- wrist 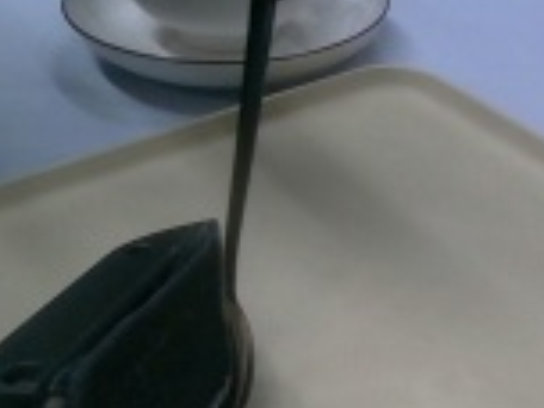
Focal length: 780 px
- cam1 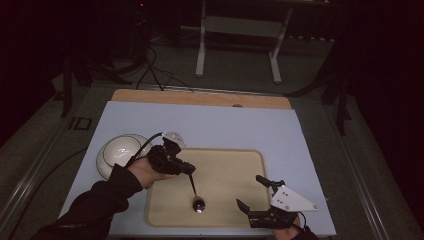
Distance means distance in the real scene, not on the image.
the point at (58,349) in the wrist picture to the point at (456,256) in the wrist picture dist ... 0.258 meters
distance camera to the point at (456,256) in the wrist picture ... 0.310 meters
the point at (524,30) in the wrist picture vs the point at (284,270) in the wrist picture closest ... the point at (284,270) in the wrist picture
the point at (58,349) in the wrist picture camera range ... 0.069 meters
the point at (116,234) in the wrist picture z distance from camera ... 0.338 meters
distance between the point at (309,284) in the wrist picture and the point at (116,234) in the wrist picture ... 0.084 meters
